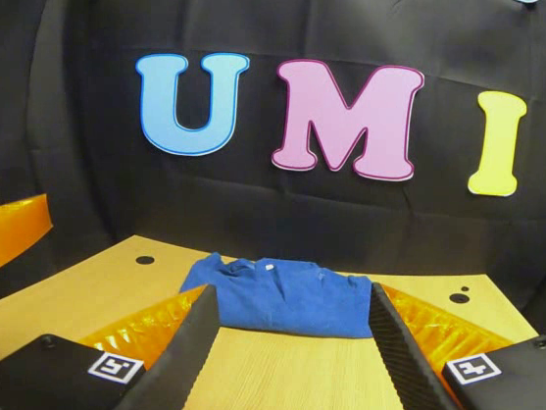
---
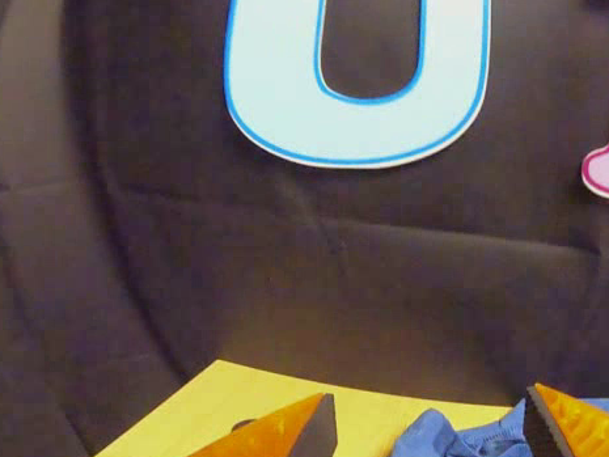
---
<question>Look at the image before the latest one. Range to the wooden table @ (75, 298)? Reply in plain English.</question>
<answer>The wooden table @ (75, 298) sits about 22.5 inches away.</answer>
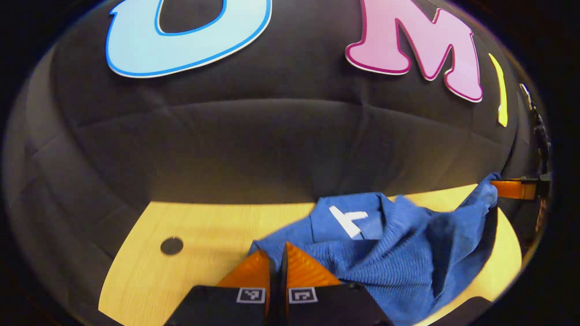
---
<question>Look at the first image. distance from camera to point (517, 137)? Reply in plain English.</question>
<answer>Depth: 24.4 inches.</answer>
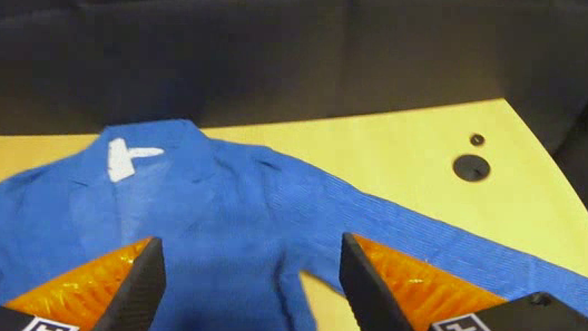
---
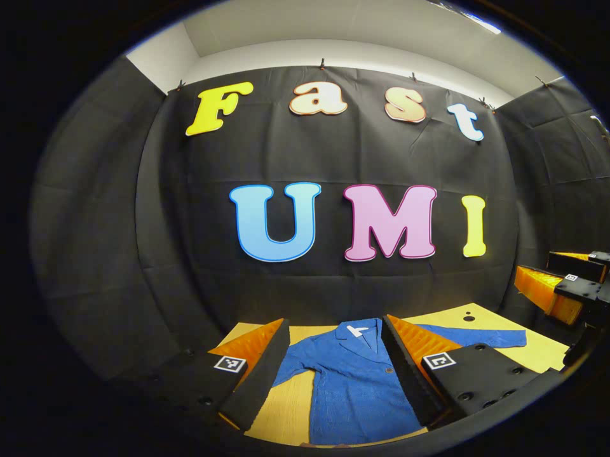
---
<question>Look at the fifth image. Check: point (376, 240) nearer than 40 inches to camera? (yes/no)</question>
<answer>yes</answer>
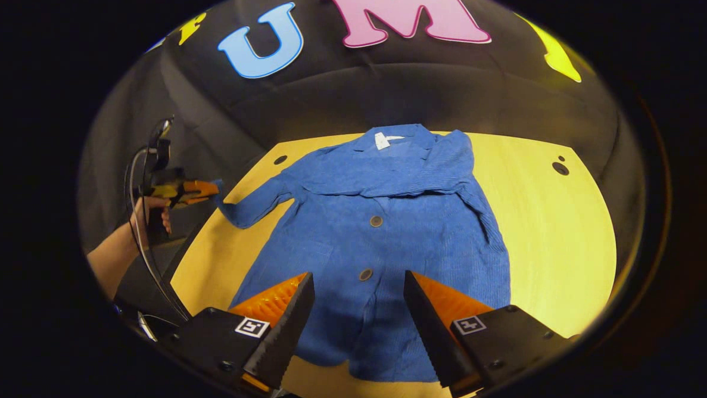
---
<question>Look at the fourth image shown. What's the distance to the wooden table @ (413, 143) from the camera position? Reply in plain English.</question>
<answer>The camera is 19.1 inches from the wooden table @ (413, 143).</answer>
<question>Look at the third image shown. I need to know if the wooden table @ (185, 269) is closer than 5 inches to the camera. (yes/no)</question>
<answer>no</answer>
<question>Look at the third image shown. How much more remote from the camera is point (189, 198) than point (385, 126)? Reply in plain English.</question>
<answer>It's 2.2 inches farther away.</answer>
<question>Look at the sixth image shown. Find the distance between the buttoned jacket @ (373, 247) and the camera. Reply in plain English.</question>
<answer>I'd estimate 10.5 inches.</answer>
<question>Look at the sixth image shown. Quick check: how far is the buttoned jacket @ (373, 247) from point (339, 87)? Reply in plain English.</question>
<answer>The distance is about 18.8 inches.</answer>
